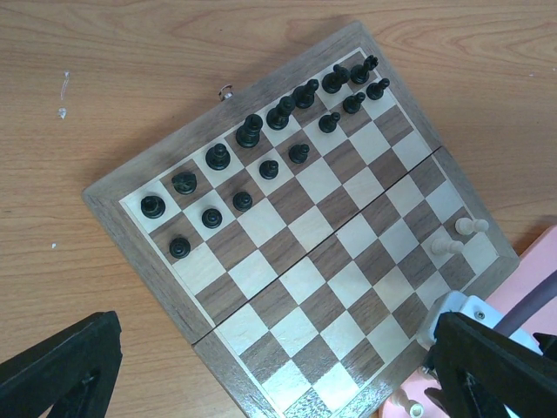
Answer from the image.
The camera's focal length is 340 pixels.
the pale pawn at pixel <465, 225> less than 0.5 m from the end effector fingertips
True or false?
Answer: true
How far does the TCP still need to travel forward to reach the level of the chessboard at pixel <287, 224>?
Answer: Looks like 7.1 in.
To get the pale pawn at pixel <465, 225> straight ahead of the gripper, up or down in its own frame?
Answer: It's down.
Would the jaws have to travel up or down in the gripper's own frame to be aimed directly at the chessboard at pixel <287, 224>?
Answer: Shift down.
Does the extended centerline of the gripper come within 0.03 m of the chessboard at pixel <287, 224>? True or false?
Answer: false
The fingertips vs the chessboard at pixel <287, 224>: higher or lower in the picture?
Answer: The fingertips are lower in the picture.
